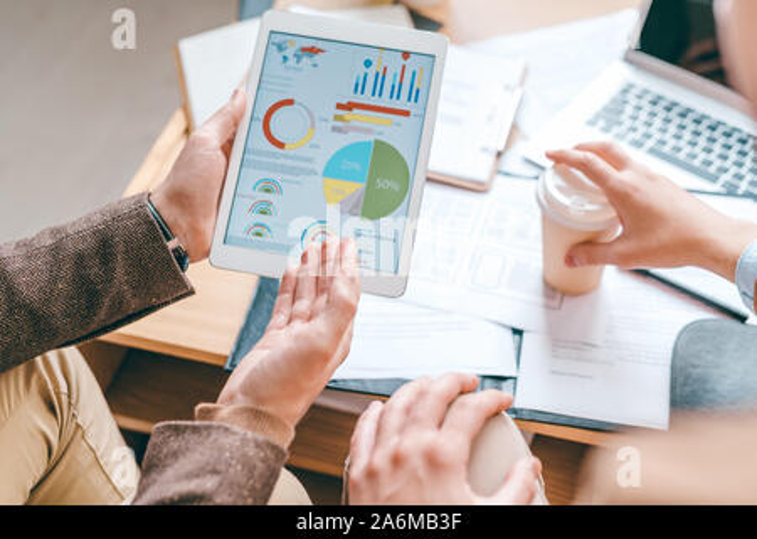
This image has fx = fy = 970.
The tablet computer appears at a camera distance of 93 centimeters.
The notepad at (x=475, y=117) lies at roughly 109 centimeters from the camera.
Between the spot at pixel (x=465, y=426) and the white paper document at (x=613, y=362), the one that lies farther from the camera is the white paper document at (x=613, y=362).
